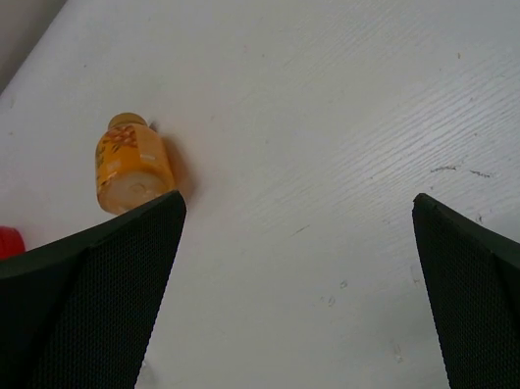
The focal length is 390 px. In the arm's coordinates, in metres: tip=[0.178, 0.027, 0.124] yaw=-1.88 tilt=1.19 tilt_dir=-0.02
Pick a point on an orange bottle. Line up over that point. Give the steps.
Orange bottle: pixel (132, 167)
Where the gripper would land: (407, 217)
Error right in the picture ~ -0.219 m
Error up in the picture ~ 0.045 m
Picture right, in the arm's axes = (cos(yaw), sin(yaw)) = (cos(-1.88), sin(-1.88)) = (-0.304, -0.953)
Picture up, in the arm's axes = (-sin(yaw), cos(yaw)) = (0.953, -0.304)
Move = error right * picture right + error up * picture up = -0.219 * (-0.304, -0.953) + 0.045 * (0.953, -0.304) = (0.109, 0.195) m
Target = tip + move = (0.178, 0.027) + (0.109, 0.195) = (0.287, 0.222) m
Length of the move = sqrt(0.109**2 + 0.195**2) = 0.223 m
Lined up before the move (within 0.02 m)? 0.223 >= 0.02, so no
